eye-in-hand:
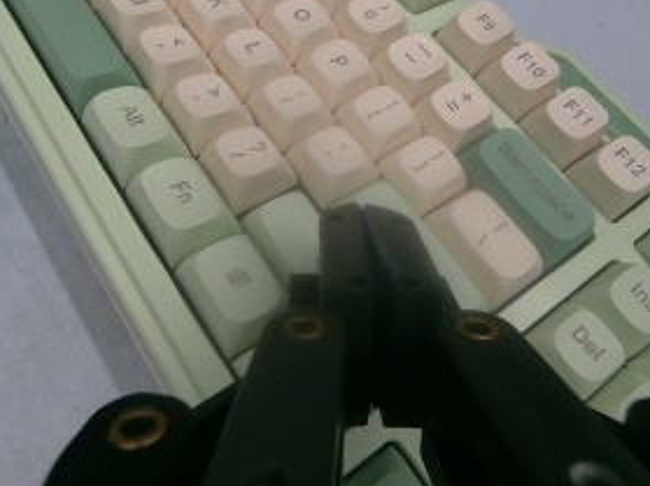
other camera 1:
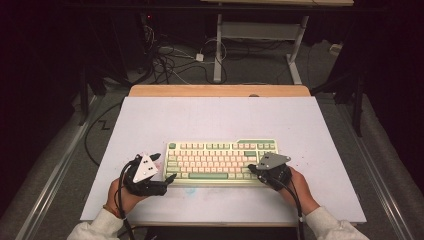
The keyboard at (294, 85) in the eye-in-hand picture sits 13 cm from the camera.
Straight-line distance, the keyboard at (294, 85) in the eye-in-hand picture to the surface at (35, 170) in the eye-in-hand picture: 7 cm.
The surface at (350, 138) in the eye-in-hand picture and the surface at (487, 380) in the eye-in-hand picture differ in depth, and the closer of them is the surface at (487, 380) in the eye-in-hand picture.
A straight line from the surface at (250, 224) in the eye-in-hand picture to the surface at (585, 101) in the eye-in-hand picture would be 10 cm long.
